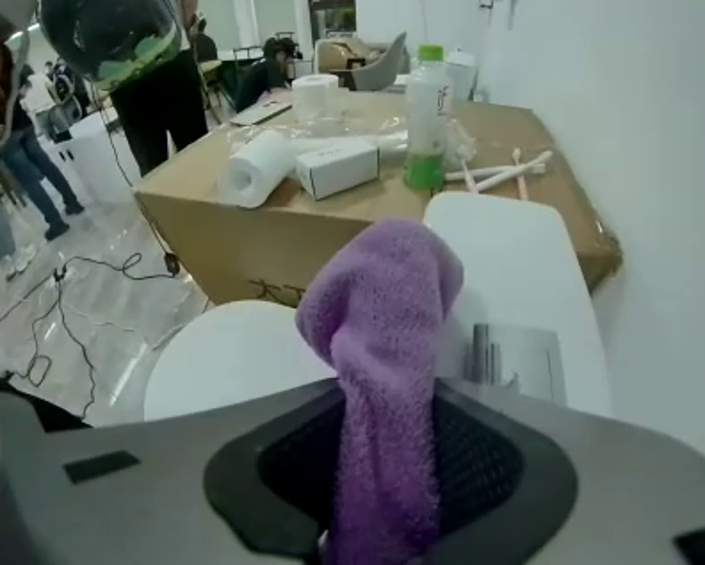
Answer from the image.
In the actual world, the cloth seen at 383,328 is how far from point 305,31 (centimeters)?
457.3
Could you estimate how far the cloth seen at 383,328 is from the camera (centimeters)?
10.1
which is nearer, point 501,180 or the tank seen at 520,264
tank seen at 520,264
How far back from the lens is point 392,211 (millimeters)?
334
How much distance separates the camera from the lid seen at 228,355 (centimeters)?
48.5
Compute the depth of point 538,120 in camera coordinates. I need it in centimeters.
50.9
